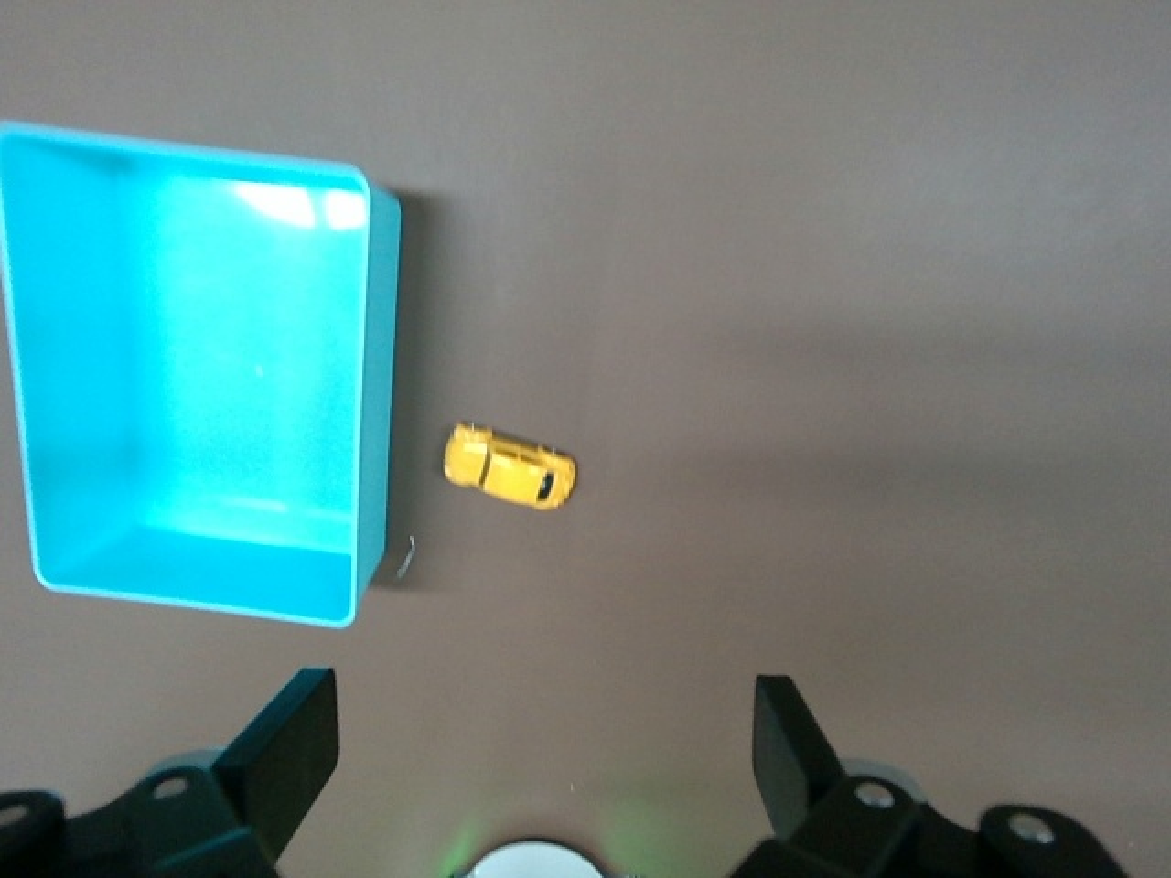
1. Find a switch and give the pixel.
I don't see any switch in this image.
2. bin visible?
yes
